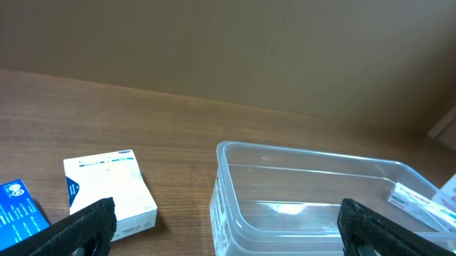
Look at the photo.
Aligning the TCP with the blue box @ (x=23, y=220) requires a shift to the left.
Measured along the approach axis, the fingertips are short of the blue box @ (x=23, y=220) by 3.1 in.
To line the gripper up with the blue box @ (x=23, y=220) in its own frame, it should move 7.3 in left and 3.7 in down.
